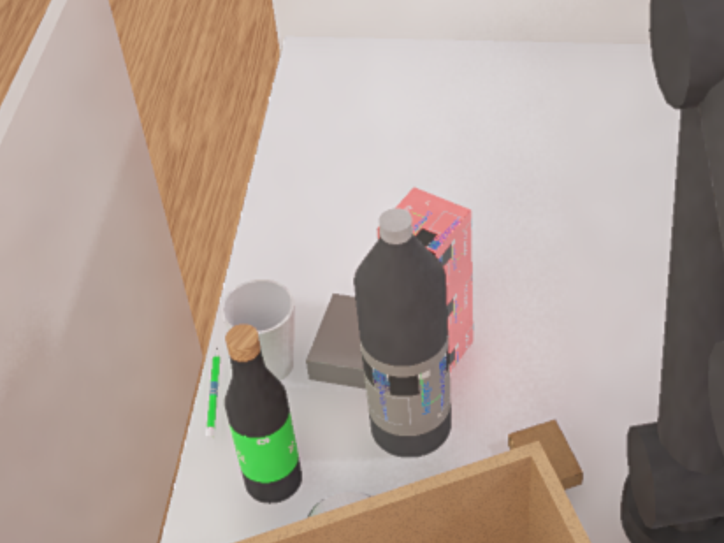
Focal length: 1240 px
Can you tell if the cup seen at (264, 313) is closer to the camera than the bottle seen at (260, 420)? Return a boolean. false
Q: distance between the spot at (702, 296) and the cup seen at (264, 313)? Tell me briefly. About 0.56 meters.
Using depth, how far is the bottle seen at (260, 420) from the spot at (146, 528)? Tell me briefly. 1.00 meters or so.
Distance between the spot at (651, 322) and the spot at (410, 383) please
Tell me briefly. 0.35 meters
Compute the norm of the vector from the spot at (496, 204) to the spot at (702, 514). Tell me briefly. About 0.55 meters.
